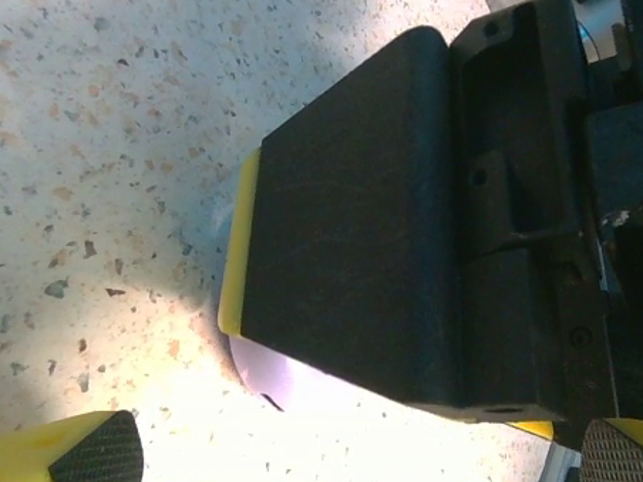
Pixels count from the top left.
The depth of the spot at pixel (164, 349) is 4.8in.
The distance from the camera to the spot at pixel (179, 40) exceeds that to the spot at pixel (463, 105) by 1.7in.
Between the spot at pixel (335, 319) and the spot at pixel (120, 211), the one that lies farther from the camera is the spot at pixel (120, 211).
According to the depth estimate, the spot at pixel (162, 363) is 4.8in from the camera.
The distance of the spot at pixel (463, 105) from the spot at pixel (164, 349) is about 3.1in.
